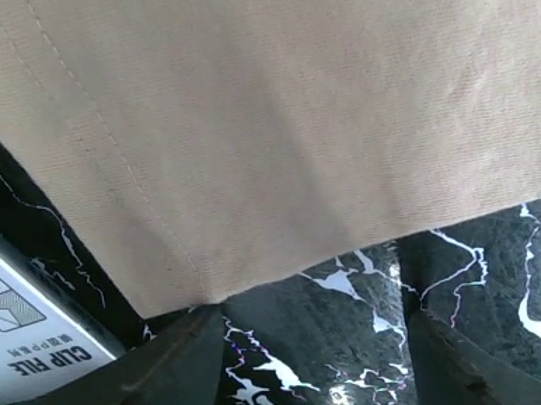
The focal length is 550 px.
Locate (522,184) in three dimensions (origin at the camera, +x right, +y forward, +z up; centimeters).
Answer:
(5.6, 11.8, 0.4)

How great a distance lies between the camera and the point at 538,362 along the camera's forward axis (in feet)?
0.505

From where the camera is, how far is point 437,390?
0.119 m

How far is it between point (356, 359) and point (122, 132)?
0.092 meters

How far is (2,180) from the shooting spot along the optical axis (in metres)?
0.129

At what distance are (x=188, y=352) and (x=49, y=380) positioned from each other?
0.202 feet

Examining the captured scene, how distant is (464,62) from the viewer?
0.338 feet

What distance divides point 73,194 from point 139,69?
0.036 metres

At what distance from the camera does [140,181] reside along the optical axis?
0.125m

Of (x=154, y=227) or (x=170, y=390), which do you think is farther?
(x=154, y=227)

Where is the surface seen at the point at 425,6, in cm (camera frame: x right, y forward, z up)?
(2.8, 9.8, 3.5)

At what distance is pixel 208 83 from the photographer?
11.0 cm

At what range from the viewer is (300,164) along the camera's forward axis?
11.9cm

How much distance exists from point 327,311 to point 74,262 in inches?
2.62

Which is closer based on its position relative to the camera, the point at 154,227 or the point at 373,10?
the point at 373,10

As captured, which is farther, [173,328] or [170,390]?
[173,328]

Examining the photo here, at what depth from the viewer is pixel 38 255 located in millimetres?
142

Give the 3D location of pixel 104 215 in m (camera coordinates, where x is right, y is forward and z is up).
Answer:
(-0.038, 0.131, -0.003)

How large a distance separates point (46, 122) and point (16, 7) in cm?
2.3

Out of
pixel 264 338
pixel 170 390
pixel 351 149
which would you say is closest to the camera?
pixel 170 390

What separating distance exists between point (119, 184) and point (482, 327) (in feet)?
0.337

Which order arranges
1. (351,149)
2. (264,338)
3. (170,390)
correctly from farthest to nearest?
1. (264,338)
2. (351,149)
3. (170,390)

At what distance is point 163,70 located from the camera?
0.109m
